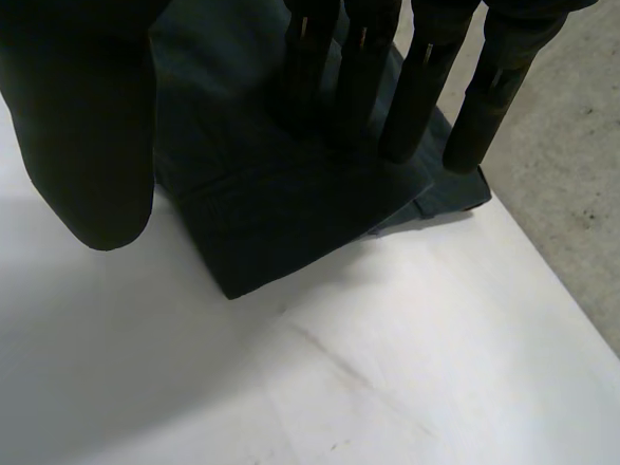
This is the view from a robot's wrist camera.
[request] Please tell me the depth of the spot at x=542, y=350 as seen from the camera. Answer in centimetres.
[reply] about 33.2 centimetres
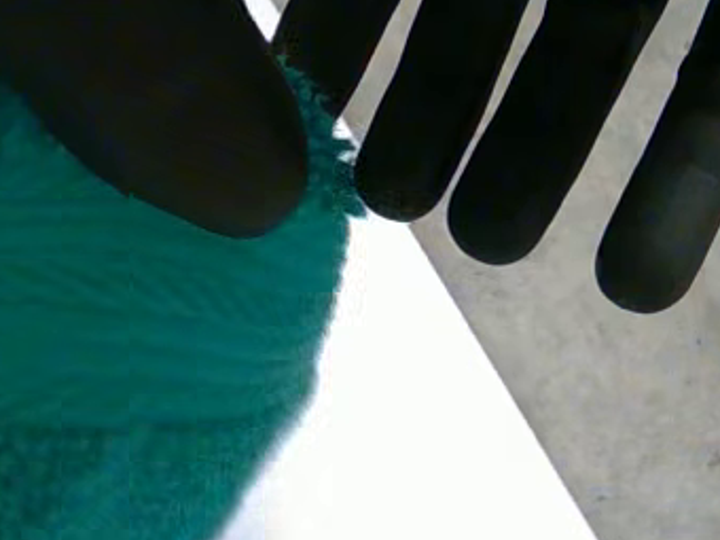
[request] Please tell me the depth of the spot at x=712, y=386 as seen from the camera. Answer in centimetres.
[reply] about 56.3 centimetres
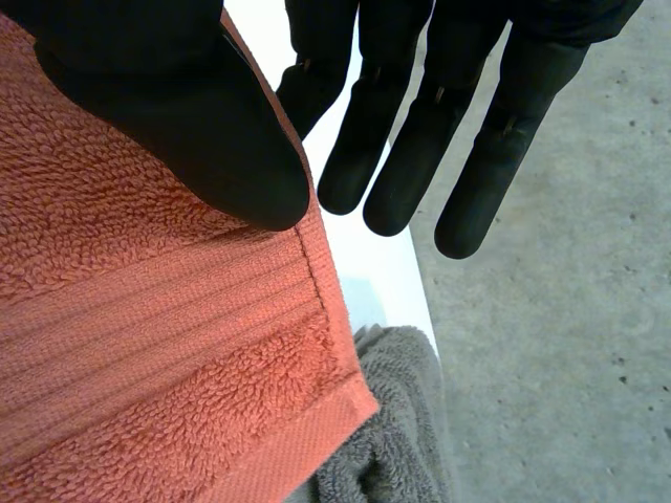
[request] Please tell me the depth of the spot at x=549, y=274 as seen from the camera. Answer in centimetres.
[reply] about 49.6 centimetres
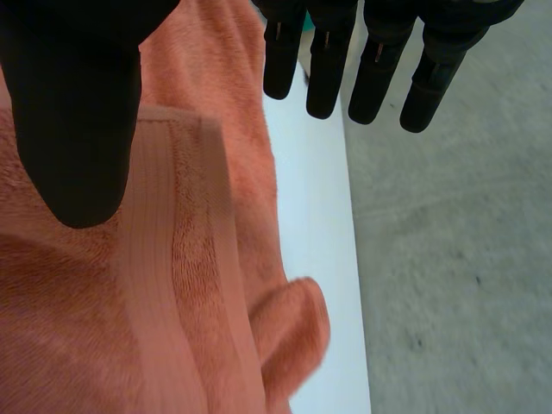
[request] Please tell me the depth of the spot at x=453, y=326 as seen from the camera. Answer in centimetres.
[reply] about 45.9 centimetres
